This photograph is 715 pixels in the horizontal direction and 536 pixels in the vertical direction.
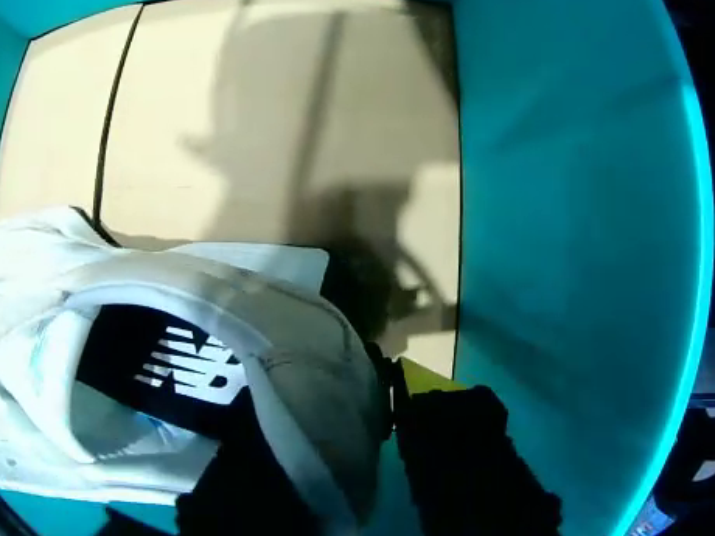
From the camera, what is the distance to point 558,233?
0.309 ft

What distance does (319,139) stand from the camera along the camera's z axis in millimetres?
161

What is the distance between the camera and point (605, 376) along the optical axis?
0.070 meters

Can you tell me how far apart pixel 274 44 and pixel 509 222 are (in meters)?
0.159

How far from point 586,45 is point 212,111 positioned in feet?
0.577

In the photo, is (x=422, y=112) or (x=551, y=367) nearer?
(x=551, y=367)

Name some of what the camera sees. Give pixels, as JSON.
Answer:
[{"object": "beige shoe", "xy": [129, 336]}]

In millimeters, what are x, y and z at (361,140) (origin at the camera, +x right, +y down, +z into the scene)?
(1, -66, 163)

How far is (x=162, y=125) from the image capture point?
0.493 feet

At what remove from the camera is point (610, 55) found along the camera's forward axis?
57 millimetres

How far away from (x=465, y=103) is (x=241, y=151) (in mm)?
124

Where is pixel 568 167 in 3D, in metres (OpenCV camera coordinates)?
(0.067, -0.031, 0.086)

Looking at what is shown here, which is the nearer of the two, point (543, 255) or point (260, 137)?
point (543, 255)

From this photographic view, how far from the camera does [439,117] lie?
166 millimetres

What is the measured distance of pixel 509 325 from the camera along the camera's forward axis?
12.5cm

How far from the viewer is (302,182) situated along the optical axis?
162 millimetres

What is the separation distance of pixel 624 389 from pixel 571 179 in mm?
66

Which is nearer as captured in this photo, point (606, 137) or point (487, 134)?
point (606, 137)
